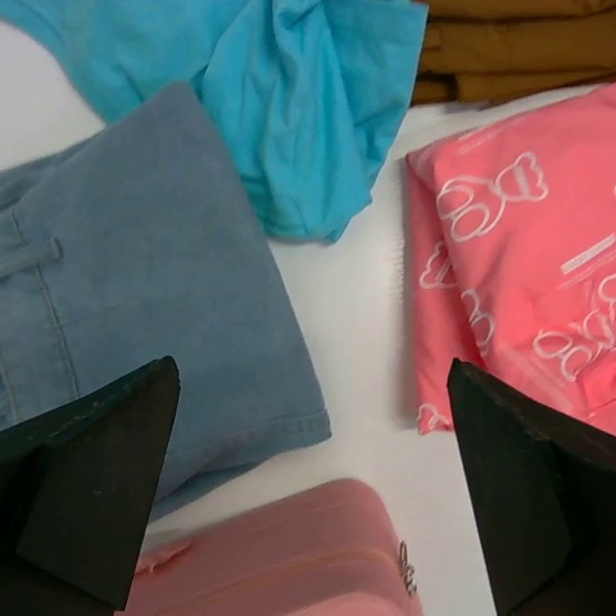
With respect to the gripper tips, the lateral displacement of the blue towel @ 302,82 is 11 mm left.
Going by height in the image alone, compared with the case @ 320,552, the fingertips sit higher.
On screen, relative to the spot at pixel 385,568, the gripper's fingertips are higher.
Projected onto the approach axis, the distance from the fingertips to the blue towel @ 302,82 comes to 212 mm.
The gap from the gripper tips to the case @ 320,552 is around 153 mm.
